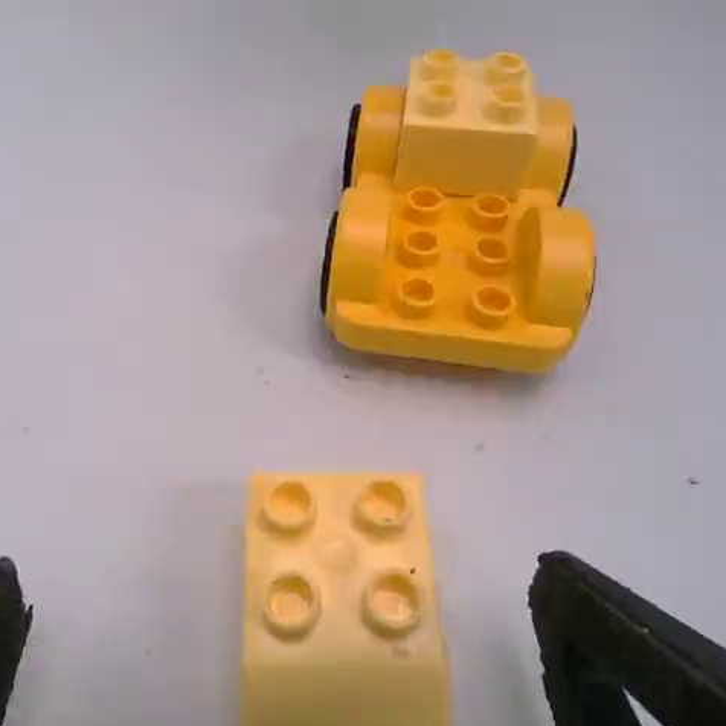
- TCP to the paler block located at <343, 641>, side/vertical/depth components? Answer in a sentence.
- From the current fingertip position, the paler block located at <343, 641> is reached by moving 1.0 cm to the right, 0.5 cm down and 0.6 cm back.
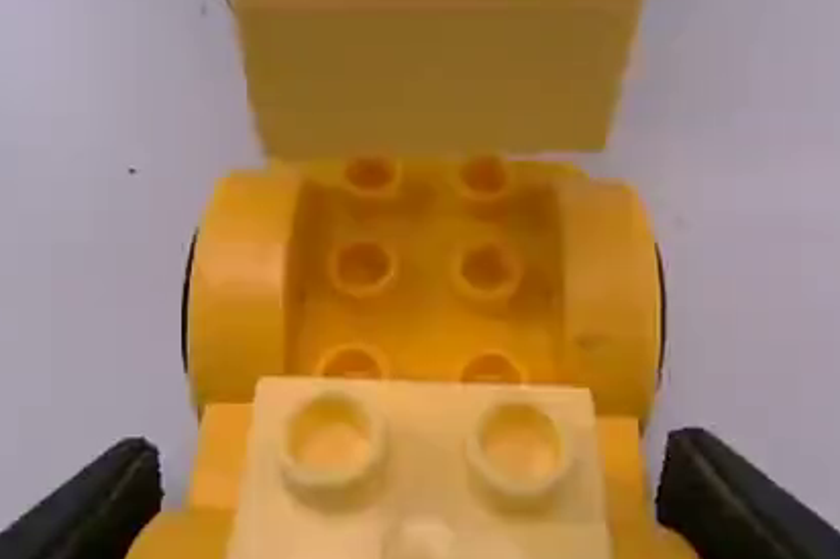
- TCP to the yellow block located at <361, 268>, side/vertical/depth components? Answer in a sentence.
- From the current fingertip position, the yellow block located at <361, 268> is reached by moving 0.7 cm to the left, 1.8 cm up and 1.8 cm forward.
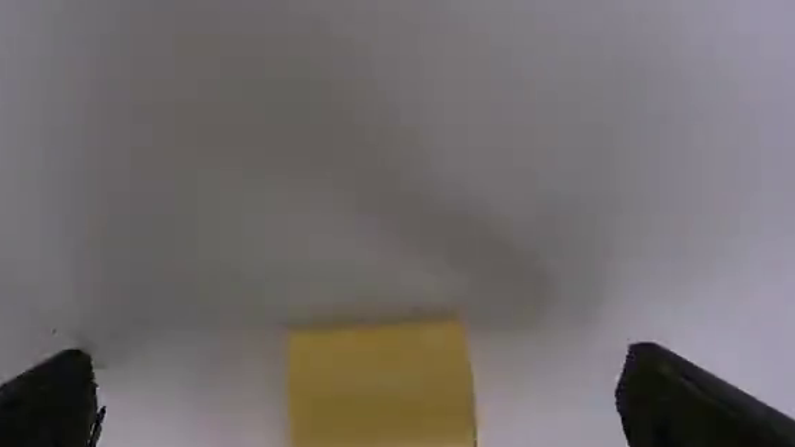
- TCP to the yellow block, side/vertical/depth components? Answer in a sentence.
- From the current fingertip position, the yellow block is reached by moving 0.4 cm to the right, 0.3 cm down and 0.1 cm back.
